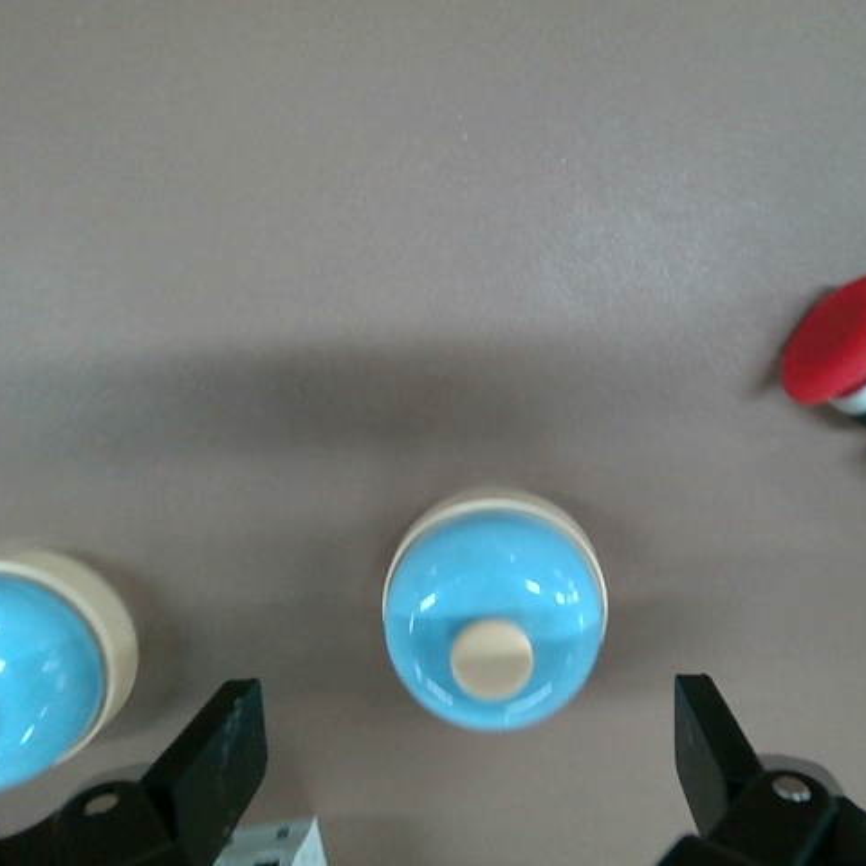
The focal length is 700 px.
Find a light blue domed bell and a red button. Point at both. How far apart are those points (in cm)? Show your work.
Light blue domed bell: pixel (497, 594), depth ~ 17.0 cm
Red button: pixel (848, 338), depth ~ 16.5 cm
Offset across the image ~ 10.4 cm
Depth offset = 17.0 - 16.5 = 0.5 cm
Total distance = sqrt(offset across the image**2 + depth offset**2) = sqrt(10.4**2 + 0.5**2) = 10.4 cm
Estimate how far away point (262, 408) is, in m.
0.195
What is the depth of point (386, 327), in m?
0.191
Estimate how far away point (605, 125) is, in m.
0.183
